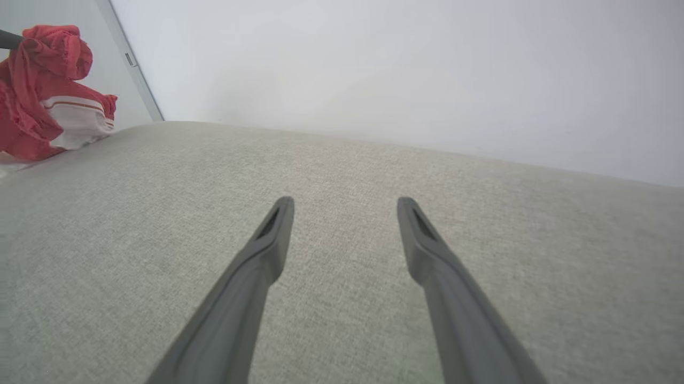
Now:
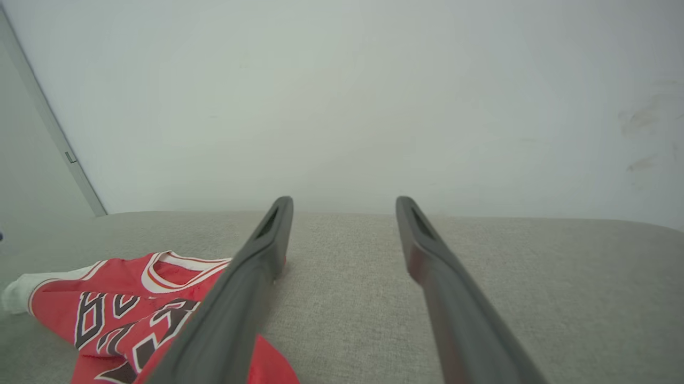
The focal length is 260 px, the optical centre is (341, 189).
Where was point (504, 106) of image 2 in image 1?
out of view
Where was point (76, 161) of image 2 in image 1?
[136, 65]
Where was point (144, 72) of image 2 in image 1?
out of view
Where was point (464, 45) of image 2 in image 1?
out of view
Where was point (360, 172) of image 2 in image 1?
[456, 99]
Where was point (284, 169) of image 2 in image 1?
[353, 88]
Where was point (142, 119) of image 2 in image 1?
[198, 14]
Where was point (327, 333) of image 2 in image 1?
[424, 327]
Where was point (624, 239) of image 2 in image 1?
out of view
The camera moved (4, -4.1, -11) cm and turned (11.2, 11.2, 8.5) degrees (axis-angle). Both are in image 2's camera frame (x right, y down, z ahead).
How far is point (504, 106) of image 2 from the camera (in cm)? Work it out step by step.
In image 1: out of view, so can't triangulate
Estimated depth ≈ 46.8 cm
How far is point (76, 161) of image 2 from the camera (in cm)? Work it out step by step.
In image 1: (136, 65)
Lens distortion: too large to triangulate
Estimated depth ≈ 75.9 cm
